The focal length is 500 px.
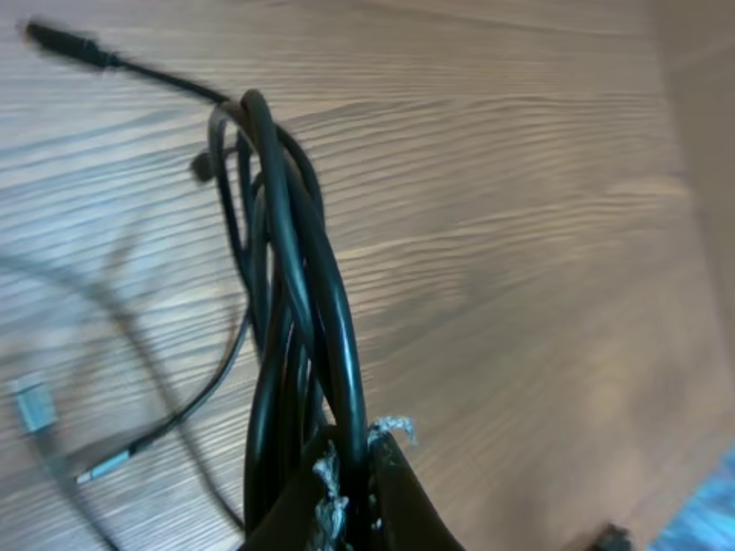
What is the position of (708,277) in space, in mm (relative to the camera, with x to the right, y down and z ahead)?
(531, 4, 774)

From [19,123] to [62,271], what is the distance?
0.088m

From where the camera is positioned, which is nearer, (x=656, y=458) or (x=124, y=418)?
(x=124, y=418)

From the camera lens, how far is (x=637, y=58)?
0.727m

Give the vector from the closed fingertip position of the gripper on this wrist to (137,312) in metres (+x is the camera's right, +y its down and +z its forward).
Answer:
(-0.140, -0.011, 0.209)

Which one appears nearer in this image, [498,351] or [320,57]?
[320,57]

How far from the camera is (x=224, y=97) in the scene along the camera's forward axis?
0.353 meters

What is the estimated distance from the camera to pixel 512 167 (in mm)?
530

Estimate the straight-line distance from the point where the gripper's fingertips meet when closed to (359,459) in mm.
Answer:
14

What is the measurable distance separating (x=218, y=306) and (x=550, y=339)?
35.8 cm

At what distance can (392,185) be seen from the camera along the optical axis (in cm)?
43.2

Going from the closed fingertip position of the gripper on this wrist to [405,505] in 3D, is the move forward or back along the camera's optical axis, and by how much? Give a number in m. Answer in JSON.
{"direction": "back", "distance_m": 0.032}

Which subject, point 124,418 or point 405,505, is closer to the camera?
point 405,505

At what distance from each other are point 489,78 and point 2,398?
500 mm

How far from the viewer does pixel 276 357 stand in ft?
0.312

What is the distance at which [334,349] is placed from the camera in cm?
8.8

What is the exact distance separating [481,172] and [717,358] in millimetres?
545

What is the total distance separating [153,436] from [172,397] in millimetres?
25

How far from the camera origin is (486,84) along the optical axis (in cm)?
52.1

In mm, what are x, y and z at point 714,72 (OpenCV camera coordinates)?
(510, -299, 729)

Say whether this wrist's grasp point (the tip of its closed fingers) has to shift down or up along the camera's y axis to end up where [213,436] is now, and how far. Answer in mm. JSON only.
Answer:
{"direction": "down", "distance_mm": 71}

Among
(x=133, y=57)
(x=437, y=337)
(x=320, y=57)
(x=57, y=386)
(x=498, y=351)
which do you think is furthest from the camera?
(x=498, y=351)

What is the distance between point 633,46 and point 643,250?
0.305 meters

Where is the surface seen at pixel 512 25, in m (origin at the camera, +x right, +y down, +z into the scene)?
(0.163, -0.283, 0.560)

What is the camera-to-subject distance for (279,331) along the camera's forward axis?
0.314 ft

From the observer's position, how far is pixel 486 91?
0.520m

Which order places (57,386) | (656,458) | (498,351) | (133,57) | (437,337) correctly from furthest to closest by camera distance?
(656,458) → (498,351) → (437,337) → (133,57) → (57,386)
